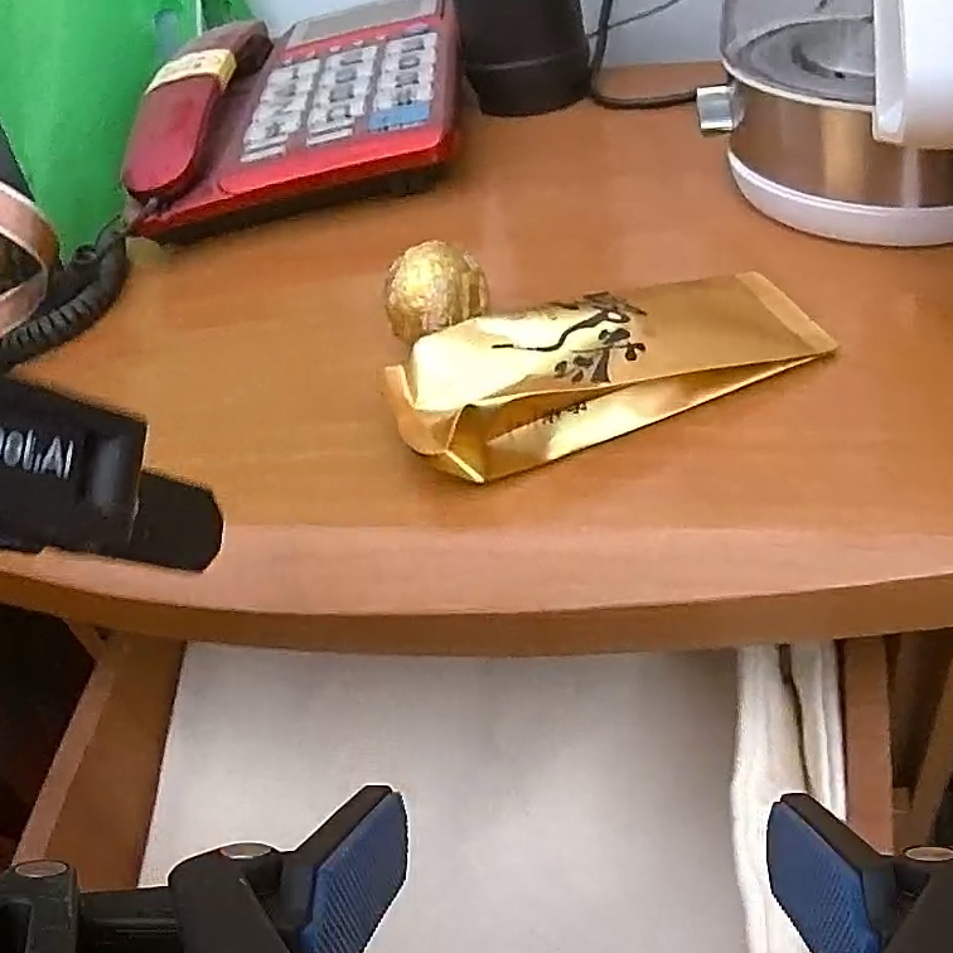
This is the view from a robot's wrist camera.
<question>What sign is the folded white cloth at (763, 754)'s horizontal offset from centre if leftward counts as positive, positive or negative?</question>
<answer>negative</answer>
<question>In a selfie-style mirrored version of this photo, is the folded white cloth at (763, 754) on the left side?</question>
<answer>yes</answer>
